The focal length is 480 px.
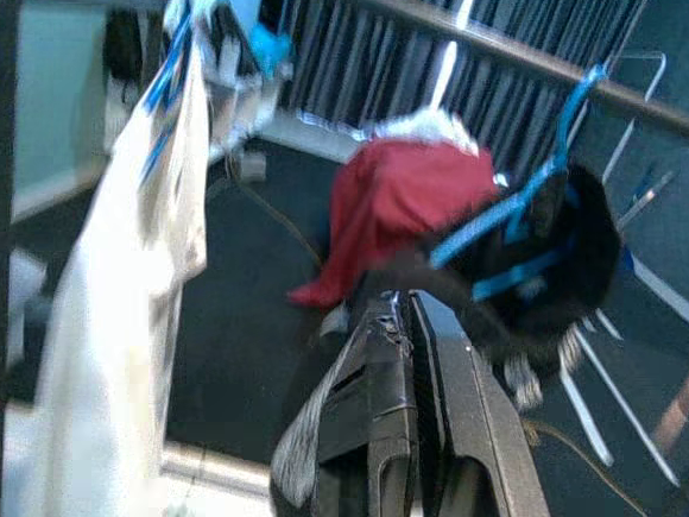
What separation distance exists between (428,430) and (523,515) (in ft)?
0.053

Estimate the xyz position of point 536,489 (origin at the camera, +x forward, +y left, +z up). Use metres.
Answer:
(0.065, -0.026, -0.031)

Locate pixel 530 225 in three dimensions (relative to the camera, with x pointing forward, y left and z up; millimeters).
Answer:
(329, -130, 23)

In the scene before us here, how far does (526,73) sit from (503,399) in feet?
1.100

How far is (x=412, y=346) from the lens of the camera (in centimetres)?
7.9

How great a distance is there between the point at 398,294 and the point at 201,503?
91.3 cm

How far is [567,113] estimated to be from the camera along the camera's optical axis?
0.341 metres

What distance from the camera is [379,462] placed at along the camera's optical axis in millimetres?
64

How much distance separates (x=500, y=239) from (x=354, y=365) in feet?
0.909

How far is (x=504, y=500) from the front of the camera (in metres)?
0.062

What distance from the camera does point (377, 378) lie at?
0.076 meters

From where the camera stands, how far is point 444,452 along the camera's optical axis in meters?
0.065

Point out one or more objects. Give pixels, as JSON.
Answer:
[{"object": "black garment", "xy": [561, 251]}]

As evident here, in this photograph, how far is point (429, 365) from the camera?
0.076m

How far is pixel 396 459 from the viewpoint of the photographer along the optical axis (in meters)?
0.066
